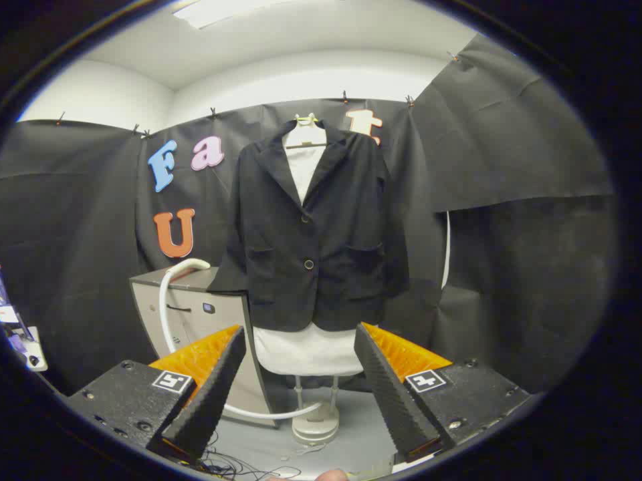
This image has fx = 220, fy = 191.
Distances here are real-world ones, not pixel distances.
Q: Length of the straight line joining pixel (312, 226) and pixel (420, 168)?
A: 81.8 cm
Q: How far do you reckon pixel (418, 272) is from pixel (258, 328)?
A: 80.9 cm
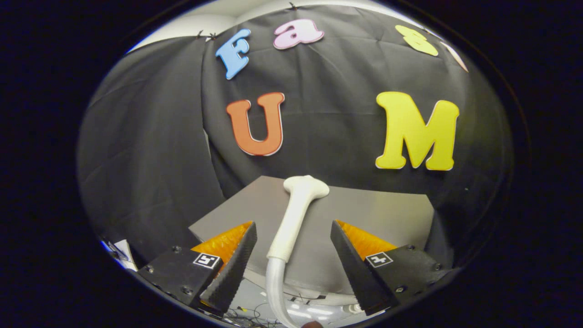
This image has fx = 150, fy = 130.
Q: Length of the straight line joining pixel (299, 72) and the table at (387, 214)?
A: 49.7 cm
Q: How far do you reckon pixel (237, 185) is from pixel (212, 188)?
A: 16.0 cm
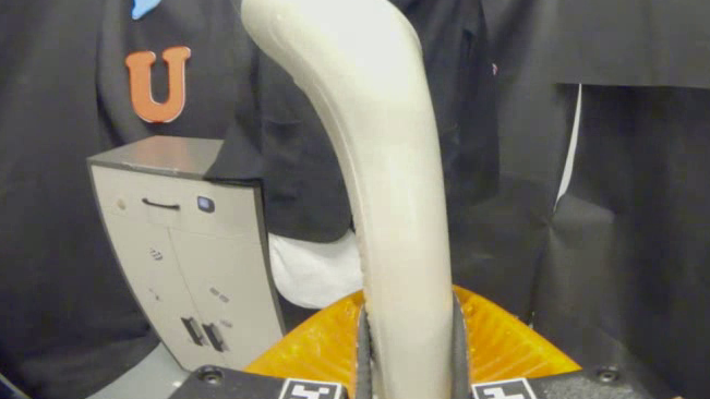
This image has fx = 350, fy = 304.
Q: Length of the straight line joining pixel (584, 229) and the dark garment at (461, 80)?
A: 71.5 cm
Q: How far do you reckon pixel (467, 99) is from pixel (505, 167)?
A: 55.4 cm
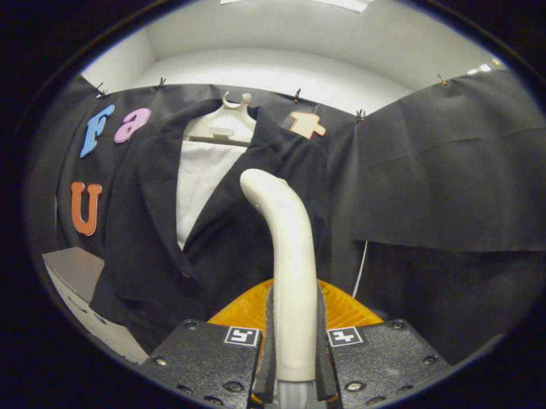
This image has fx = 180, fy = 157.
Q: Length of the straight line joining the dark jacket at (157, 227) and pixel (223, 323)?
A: 17.9 cm
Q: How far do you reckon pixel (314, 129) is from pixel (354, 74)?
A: 81.6 cm
